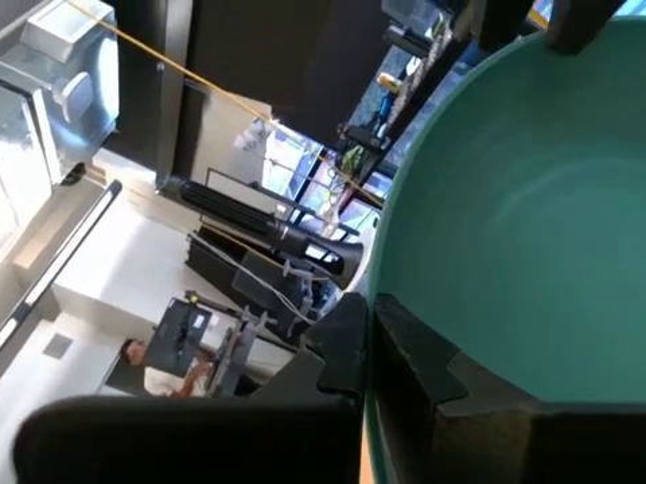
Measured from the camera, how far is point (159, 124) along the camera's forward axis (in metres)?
3.966

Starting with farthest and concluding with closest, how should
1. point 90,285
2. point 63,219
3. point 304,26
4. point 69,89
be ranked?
point 90,285 → point 63,219 → point 304,26 → point 69,89

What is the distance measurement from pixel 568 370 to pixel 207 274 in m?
4.596

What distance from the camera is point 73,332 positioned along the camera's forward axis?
478.2 cm

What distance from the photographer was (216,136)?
3.958 metres

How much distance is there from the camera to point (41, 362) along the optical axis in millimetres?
4595

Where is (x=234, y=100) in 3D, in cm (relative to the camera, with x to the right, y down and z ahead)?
(-73.9, -118.8, 364.2)

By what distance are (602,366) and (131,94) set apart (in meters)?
4.301

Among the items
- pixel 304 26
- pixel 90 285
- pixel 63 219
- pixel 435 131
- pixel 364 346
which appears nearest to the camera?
pixel 364 346

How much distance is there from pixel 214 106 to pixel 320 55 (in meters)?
1.115

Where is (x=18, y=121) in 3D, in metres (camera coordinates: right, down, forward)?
(-1.874, -0.740, 2.640)

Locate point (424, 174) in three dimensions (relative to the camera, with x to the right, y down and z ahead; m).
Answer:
(0.033, -0.022, 0.142)

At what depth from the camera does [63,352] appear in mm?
4678

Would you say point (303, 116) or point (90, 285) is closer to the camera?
point (303, 116)

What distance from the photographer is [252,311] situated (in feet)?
13.860

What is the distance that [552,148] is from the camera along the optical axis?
166mm

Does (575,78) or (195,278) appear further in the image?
(195,278)

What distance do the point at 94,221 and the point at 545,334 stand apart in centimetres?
371.2

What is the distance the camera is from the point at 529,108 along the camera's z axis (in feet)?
0.526

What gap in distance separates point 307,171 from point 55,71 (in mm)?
2007

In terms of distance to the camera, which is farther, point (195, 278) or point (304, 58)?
point (195, 278)

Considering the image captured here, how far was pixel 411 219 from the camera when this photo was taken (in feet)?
0.459

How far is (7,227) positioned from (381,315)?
12.376 feet
